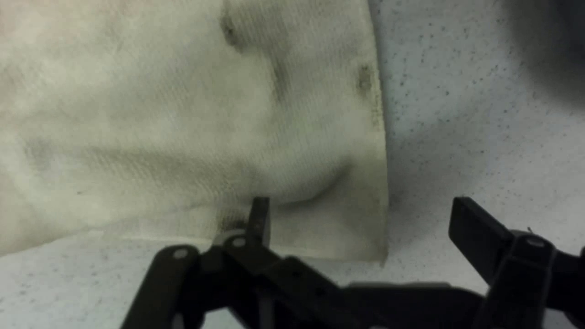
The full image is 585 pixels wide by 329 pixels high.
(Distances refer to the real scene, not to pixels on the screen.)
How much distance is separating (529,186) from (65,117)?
0.286m

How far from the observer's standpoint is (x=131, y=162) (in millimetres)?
141

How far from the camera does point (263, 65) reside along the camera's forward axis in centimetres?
14.1

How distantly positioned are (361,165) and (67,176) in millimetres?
134

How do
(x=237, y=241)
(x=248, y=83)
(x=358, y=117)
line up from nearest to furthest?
(x=237, y=241) < (x=248, y=83) < (x=358, y=117)

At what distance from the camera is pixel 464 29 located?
16.4 cm

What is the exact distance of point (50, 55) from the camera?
0.391ft

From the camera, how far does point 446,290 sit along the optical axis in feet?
0.309

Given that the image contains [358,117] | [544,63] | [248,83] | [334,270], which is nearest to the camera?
[248,83]

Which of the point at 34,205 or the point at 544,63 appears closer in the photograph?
the point at 34,205

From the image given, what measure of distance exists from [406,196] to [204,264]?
5.73 inches

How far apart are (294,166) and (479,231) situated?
8.4 centimetres

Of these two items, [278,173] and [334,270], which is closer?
[278,173]

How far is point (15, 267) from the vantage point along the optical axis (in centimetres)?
16.3

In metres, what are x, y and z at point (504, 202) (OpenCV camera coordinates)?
(0.155, 0.027, 0.245)

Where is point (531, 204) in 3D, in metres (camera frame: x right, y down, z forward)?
(0.181, 0.030, 0.255)

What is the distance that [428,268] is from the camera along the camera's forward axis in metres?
0.262

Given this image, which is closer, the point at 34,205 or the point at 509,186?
the point at 34,205

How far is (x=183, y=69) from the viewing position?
13.2cm

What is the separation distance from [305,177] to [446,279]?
183 millimetres

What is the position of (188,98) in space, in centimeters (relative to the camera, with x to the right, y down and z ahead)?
(-4.3, -2.7, 13.9)

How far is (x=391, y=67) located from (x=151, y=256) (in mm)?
158

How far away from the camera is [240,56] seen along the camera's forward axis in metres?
0.137
